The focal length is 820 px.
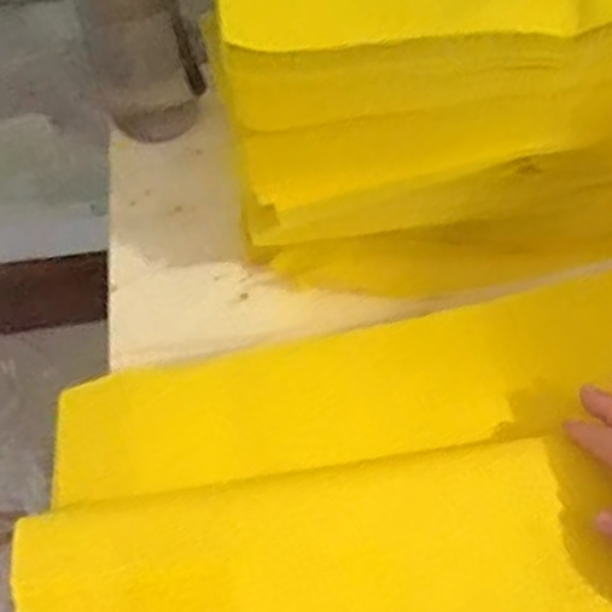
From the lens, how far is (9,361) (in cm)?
107.0

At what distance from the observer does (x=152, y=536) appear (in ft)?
1.334

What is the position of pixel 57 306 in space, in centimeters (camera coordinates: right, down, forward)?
(-31.0, 0.2, 108.2)

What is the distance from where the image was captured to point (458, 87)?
45.6 centimetres

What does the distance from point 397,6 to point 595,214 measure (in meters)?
0.217

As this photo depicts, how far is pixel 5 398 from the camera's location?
102.9 cm

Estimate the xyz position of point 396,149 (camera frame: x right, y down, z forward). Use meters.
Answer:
(0.058, -0.098, 0.519)

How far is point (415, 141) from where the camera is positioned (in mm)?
515

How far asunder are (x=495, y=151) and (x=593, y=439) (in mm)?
203

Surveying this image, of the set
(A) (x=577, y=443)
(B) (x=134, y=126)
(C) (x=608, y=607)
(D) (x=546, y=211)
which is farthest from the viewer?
(B) (x=134, y=126)

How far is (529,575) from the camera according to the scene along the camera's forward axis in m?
0.379

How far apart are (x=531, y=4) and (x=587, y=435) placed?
0.773 feet

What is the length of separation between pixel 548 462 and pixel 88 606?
233 millimetres

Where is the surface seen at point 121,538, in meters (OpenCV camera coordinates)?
(-0.089, 0.114, 0.406)

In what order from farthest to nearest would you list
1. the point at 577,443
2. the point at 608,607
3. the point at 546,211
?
the point at 546,211, the point at 577,443, the point at 608,607

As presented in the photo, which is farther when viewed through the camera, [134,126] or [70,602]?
[134,126]

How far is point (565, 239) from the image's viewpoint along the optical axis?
584 millimetres

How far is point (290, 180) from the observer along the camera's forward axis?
529mm

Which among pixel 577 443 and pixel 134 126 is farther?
pixel 134 126

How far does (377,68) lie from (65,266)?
27.38 inches

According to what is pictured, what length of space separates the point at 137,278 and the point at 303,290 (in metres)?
0.121

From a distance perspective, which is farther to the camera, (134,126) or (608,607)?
(134,126)

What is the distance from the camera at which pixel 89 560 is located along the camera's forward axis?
400 millimetres
